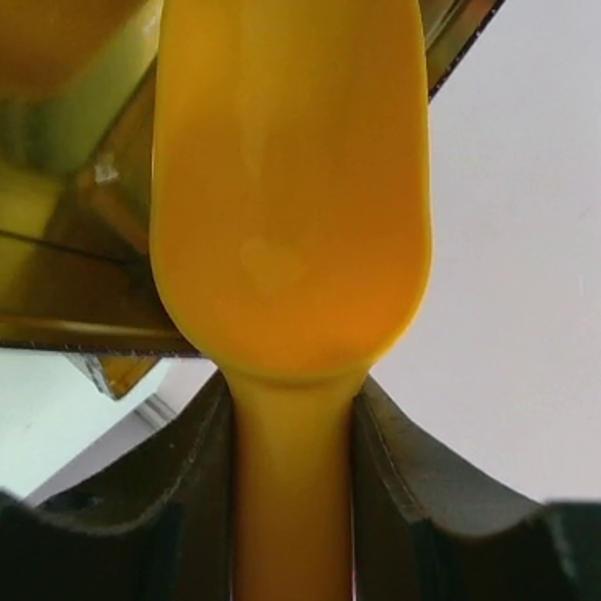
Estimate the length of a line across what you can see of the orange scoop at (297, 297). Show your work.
Physical span ≈ 4.6 cm
Endpoints: (160, 297), (422, 297)
Span in pixels = 422 − 160 = 262 px
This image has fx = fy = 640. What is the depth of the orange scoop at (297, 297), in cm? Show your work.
Distance = focal length × physical span / span in pixels = 640 × 4.6 / 262 = 11.2 cm
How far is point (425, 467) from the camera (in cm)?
8.5
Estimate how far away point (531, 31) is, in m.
0.44
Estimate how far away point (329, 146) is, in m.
0.12
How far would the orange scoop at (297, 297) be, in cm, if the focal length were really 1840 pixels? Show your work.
Distance = focal length × physical span / span in pixels = 1840 × 4.6 / 262 = 32.3 cm
